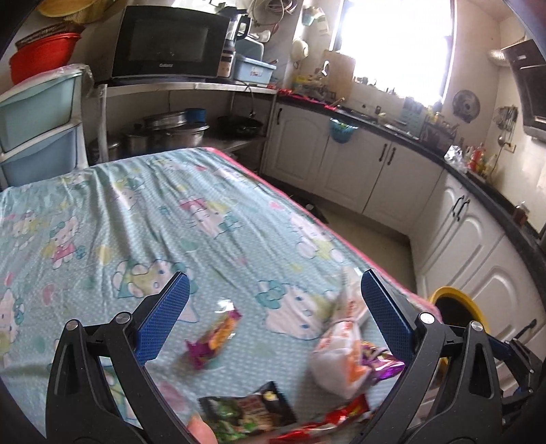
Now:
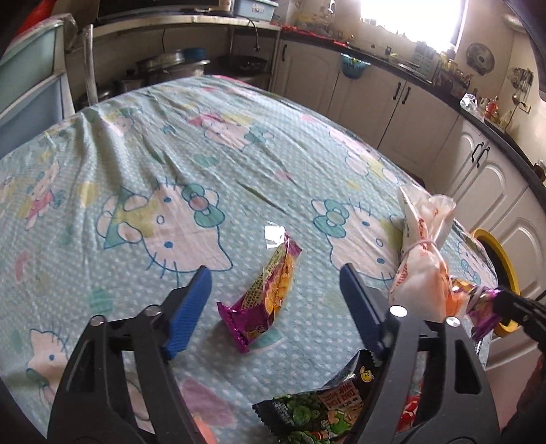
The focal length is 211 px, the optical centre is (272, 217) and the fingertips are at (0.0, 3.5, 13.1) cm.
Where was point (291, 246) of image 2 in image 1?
[233, 313]
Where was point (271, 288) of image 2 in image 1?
[216, 335]
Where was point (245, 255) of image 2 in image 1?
[207, 315]
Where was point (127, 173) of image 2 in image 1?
[134, 246]
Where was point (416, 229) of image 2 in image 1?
[345, 307]
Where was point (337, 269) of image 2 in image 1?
[267, 329]
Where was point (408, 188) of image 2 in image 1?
[351, 268]
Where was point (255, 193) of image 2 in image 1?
[219, 273]
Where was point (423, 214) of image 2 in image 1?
[356, 296]
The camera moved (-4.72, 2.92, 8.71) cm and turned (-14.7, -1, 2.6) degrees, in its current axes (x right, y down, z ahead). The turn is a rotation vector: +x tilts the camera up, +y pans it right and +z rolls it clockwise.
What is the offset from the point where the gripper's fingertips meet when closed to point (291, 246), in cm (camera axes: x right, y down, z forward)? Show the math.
Same point in image 1: (233, 313)
Lens distortion: too large to triangulate
Depth ≈ 13.8 cm
Right of the camera = (x - centre x) × depth / focal length = (291 - 272) × 13.8 / 211 = 1.2 cm
Down from the camera = (y - centre y) × depth / focal length = (246 - 217) × 13.8 / 211 = 1.9 cm
From the fingertips = (right, down, depth) - fingertips = (1.2, 1.9, 13.8) - (0.0, 3.5, 13.1) = (1.2, -1.6, 0.7) cm
Between the fingers? maybe
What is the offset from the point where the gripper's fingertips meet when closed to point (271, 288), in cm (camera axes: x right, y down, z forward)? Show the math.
Same point in image 1: (216, 335)
Lens distortion: too large to triangulate
Depth ≈ 11.2 cm
Right of the camera = (x - centre x) × depth / focal length = (271 - 272) × 11.2 / 211 = -0.1 cm
Down from the camera = (y - centre y) × depth / focal length = (288 - 217) × 11.2 / 211 = 3.8 cm
From the fingertips = (right, down, depth) - fingertips = (-0.1, 3.8, 11.2) - (0.0, 3.5, 13.1) = (-0.1, 0.3, -1.9) cm
Between the fingers? yes
